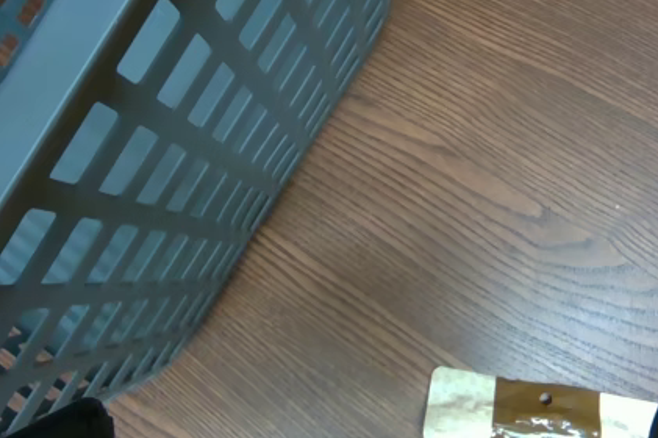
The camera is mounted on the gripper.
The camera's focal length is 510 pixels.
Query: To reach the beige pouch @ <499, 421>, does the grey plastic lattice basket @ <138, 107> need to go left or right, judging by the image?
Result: right
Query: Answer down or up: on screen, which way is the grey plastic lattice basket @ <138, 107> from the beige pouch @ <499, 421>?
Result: up
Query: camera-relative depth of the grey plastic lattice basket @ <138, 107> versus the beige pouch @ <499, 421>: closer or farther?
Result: closer
